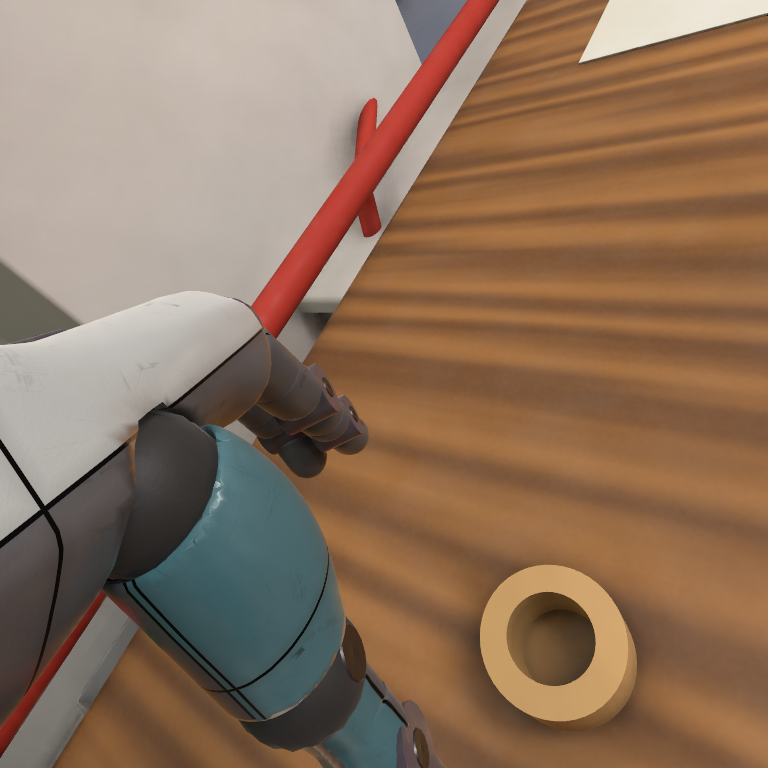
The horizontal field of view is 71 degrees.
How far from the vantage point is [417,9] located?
1179 millimetres

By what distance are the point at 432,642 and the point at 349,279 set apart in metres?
0.483

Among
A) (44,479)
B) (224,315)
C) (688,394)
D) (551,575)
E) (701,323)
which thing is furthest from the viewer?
(701,323)

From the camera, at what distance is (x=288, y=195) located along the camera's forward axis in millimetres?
706

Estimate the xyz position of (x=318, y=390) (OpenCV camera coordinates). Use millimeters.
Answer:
(-24, 2, 198)

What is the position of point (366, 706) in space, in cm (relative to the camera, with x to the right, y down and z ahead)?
(-0.4, 7.6, 12.6)

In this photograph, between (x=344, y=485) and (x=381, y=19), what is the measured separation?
756mm

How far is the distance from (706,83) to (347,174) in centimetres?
34.1

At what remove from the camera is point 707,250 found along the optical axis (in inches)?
14.42

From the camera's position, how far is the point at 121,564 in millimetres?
88

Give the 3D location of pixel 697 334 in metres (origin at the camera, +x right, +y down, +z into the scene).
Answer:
(0.194, -0.031, 0.332)

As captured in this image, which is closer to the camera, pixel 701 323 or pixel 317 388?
pixel 317 388

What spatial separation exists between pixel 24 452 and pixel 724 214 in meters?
0.440

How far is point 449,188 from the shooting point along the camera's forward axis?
569 mm

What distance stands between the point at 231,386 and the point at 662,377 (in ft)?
0.940

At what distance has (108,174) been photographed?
0.527 metres

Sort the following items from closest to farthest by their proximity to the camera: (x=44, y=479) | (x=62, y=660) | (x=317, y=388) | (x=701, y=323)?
(x=44, y=479)
(x=317, y=388)
(x=701, y=323)
(x=62, y=660)

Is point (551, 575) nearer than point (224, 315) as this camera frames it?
No

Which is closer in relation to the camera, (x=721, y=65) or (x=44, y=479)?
(x=44, y=479)

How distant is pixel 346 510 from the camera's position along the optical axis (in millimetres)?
377

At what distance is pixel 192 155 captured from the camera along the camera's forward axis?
595 millimetres

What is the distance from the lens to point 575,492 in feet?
1.010

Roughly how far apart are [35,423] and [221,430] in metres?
0.034
